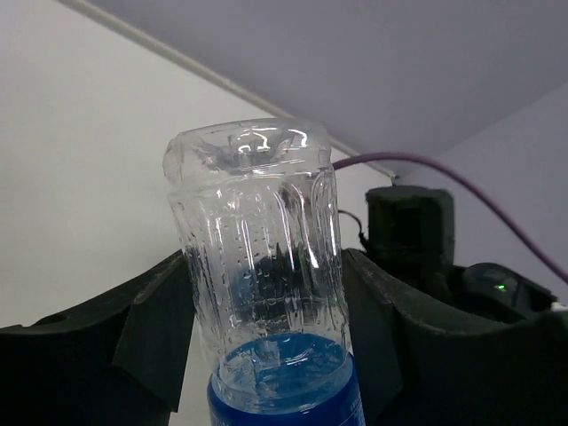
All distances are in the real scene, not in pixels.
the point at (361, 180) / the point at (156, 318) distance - 77 centimeters
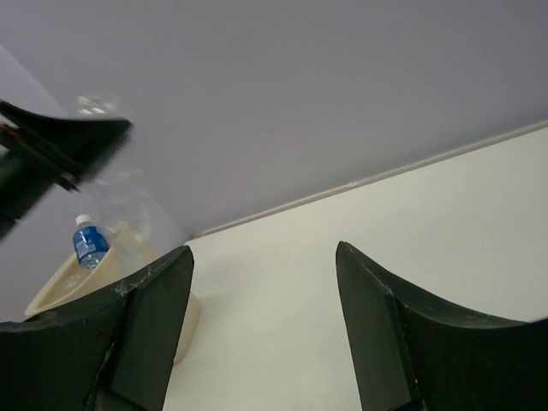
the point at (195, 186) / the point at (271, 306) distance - 53 centimeters
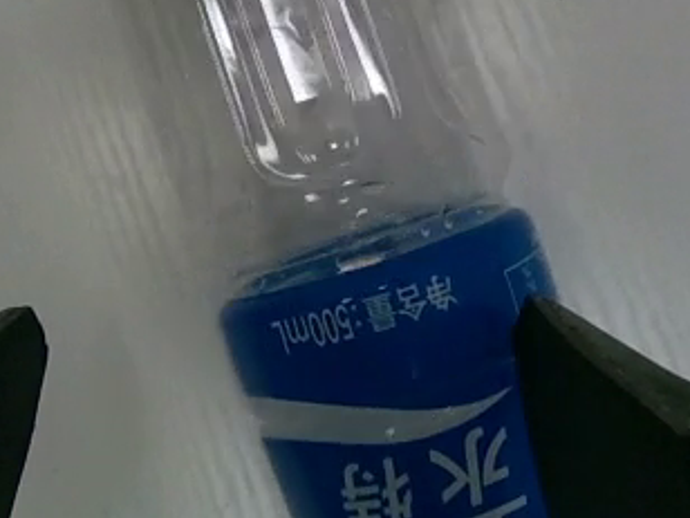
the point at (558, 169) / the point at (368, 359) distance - 8 centimeters
